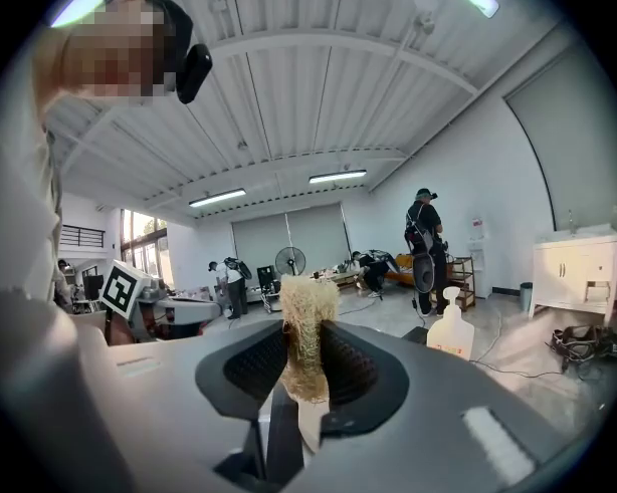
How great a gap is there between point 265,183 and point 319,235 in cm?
208.3

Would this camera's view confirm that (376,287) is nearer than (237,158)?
No

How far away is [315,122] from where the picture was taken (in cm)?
167.9

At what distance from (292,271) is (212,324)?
2.201m

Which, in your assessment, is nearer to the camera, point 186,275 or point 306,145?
point 306,145

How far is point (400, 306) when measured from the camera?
217.3 centimetres

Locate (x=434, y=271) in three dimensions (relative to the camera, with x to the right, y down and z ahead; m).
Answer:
(1.478, 0.295, 1.470)

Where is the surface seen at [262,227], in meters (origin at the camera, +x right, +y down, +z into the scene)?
(-1.315, -0.551, 4.238)

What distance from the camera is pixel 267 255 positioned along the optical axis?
165.45 inches

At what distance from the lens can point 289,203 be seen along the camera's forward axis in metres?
4.256

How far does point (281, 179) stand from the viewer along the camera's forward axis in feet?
10.058

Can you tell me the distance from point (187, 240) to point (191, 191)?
245.8cm

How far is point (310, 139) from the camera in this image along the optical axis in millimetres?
1993

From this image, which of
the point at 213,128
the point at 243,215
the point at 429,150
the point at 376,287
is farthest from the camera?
the point at 243,215

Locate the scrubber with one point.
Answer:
(305, 328)

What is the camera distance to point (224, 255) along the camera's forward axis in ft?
13.312

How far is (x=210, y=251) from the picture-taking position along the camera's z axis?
4.012 m

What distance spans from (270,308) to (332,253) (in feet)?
7.562
